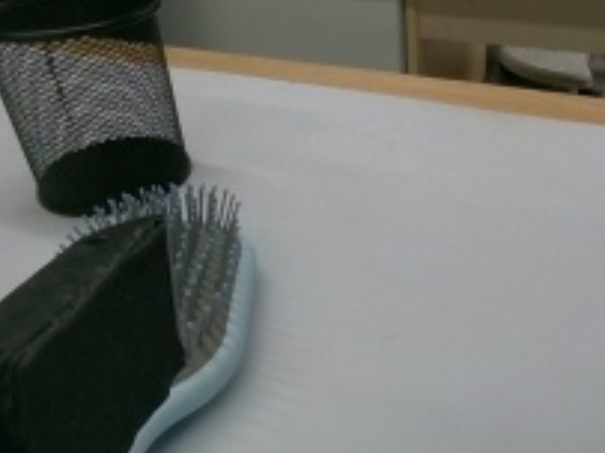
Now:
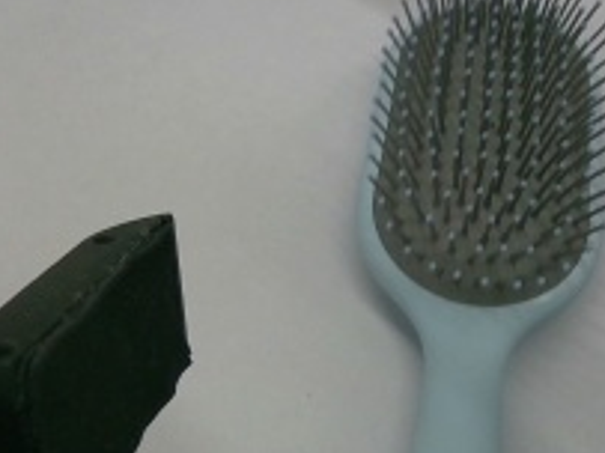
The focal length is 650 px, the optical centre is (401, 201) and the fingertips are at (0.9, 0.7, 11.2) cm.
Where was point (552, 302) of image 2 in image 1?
[191, 399]
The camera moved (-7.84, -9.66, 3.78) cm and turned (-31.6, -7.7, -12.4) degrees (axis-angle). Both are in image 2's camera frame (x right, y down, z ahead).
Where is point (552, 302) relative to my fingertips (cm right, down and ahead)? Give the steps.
Same point in image 1: (191, 399)
Lens distortion: small
Corrected for the turn = (191, 399) rotated by (31.6, 7.7, 12.4) degrees = (287, -7)
Disparity in y = -7 - 302 = -309 px
Pixels from centre = -7 - 201 = -208 px
Depth = (focal length * move down - pixels from centre * move ahead) / disparity = (650 * (-9.66) - (-208) * 3.78) / (-309) = (-6279 - (-786.24)) / (-309) = -5492.76 / (-309) = 17.8 cm
Right of the camera = (x - centre x) * depth / focal length = (552 - 401) * 17.8 / 650 = 4.1 cm
Down from the camera = (y - centre y) * depth / focal length = (302 - 201) * 17.8 / 650 = 2.8 cm
From the fingertips = (right, down, depth) - fingertips = (4.1, 2.8, 17.8) - (0.9, 0.7, 11.2) = (3.2, 2.1, 6.6) cm
Between the fingers? no
